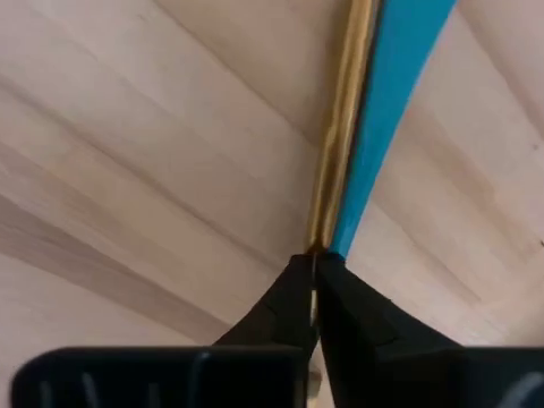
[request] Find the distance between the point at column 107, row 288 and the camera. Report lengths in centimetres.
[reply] 11.7 cm
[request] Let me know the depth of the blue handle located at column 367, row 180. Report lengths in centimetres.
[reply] 10.8 cm
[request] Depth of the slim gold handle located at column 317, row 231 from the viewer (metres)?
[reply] 0.113 m
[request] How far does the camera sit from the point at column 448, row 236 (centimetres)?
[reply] 12.5 cm
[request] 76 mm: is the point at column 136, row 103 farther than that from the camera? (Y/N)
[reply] Y
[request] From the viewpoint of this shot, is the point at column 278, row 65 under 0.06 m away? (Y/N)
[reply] N
